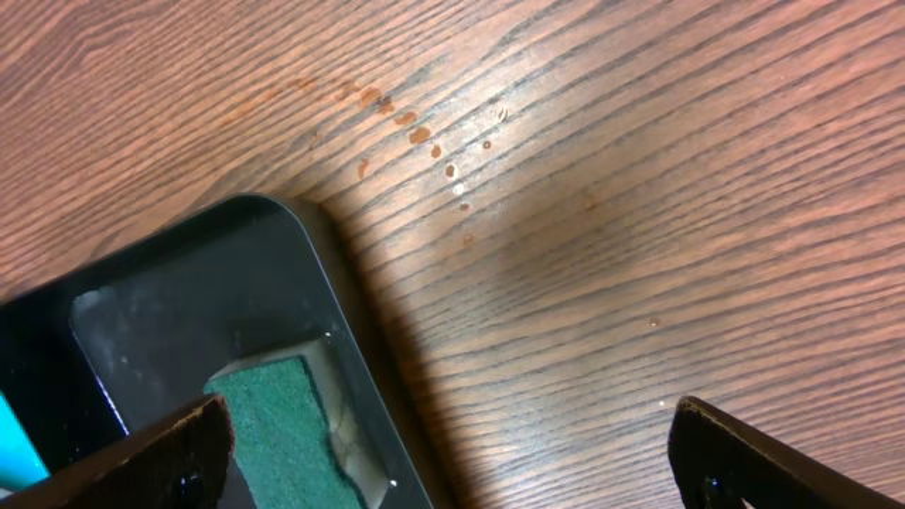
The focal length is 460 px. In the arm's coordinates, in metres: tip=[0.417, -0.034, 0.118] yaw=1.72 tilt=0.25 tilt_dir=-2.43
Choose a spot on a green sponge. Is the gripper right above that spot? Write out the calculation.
Green sponge: at (284, 457)
Spot straight below the gripper: (486, 270)
Error right in the image ≈ -0.092 m
Error up in the image ≈ -0.089 m
Image right, in the arm's axes = (cos(yaw), sin(yaw)) = (cos(1.72), sin(1.72)) = (-0.149, 0.989)
Image up, in the arm's axes = (-sin(yaw), cos(yaw)) = (-0.989, -0.149)
Move = error right × image right + error up × image up = -0.092 × (-0.149, 0.989) + (-0.089) × (-0.989, -0.149) = (0.102, -0.078) m
Goal = tip + move = (0.417, -0.034) + (0.102, -0.078) = (0.519, -0.112) m
Length of the move = √(0.102² + (-0.078)²) = 0.128 m
Lined up (within 0.02 m)? 0.128 ≥ 0.02, so no
